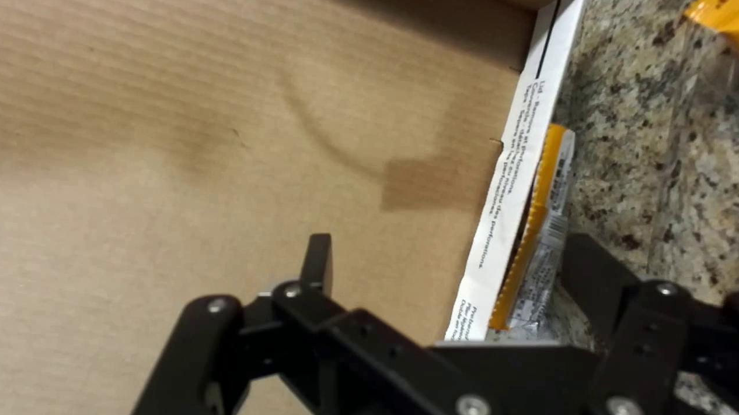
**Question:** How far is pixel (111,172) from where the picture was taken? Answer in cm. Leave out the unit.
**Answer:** 22.3

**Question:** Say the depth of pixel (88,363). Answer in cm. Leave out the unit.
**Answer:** 22.9

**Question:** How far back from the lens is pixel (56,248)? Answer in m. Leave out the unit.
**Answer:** 0.221

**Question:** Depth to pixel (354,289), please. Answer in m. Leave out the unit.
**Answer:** 0.251

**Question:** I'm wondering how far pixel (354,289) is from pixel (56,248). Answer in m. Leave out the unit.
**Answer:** 0.157

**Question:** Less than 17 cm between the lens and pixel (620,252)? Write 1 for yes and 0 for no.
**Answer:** 0

